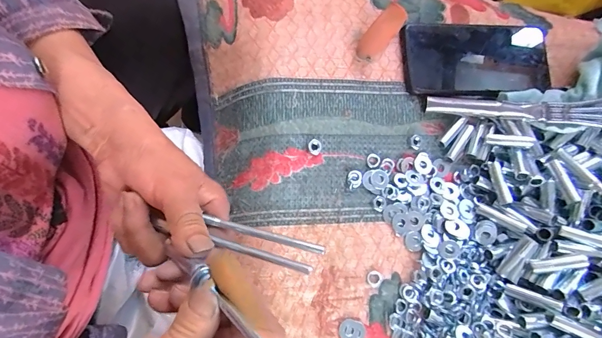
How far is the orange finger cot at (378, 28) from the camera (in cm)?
34.7
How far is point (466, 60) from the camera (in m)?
0.35
